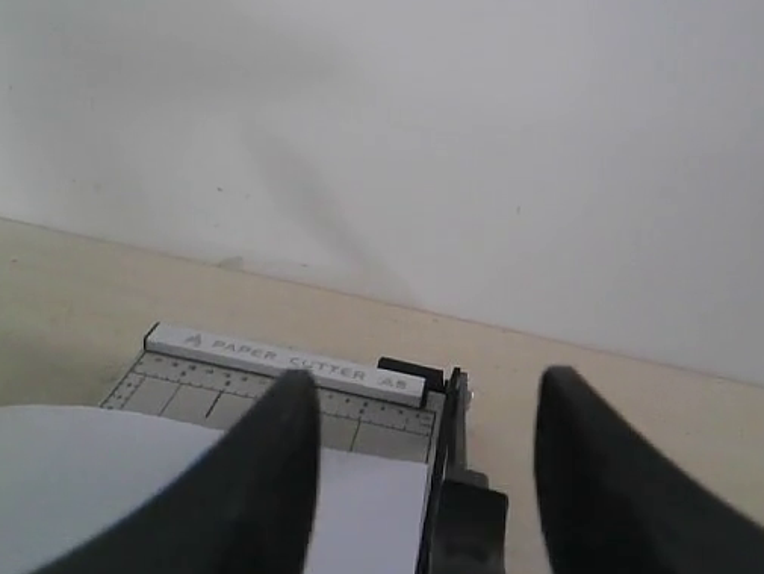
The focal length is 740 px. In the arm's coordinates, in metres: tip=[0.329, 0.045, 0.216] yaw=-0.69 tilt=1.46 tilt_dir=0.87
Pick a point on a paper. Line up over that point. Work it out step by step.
Paper: pixel (44, 476)
Spot straight below the gripper: below the picture
Offset right in the picture ≈ -0.150 m
Offset up in the picture ≈ 0.164 m
Picture right, in the arm's axes = (cos(yaw), sin(yaw)) = (cos(-0.69), sin(-0.69)) = (0.771, -0.637)
Picture up, in the arm's axes = (-sin(yaw), cos(yaw)) = (0.637, 0.771)
Move = offset right × picture right + offset up × picture up = -0.150 × (0.771, -0.637) + 0.164 × (0.637, 0.771) = (-0.011, 0.222) m
Goal = tip + move = (0.329, 0.045) + (-0.011, 0.222) = (0.318, 0.267) m
Length of the move = √((-0.011)² + 0.222²) = 0.222 m
Lined up before moving (within 0.02 m)? 0.222 ≥ 0.02, so no
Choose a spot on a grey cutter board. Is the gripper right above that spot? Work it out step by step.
Grey cutter board: pixel (209, 380)
Spot straight below the gripper: below the picture
Offset right in the picture ≈ -0.095 m
Offset up in the picture ≈ 0.242 m
Picture right, in the arm's axes = (cos(yaw), sin(yaw)) = (cos(-0.69), sin(-0.69)) = (0.771, -0.637)
Picture up, in the arm's axes = (-sin(yaw), cos(yaw)) = (0.637, 0.771)
Move = offset right × picture right + offset up × picture up = -0.095 × (0.771, -0.637) + 0.242 × (0.637, 0.771) = (0.081, 0.247) m
Goal = tip + move = (0.329, 0.045) + (0.081, 0.247) = (0.410, 0.292) m
Length of the move = √(0.081² + 0.247²) = 0.260 m
Lined up (within 0.02 m)? 0.260 ≥ 0.02, so no
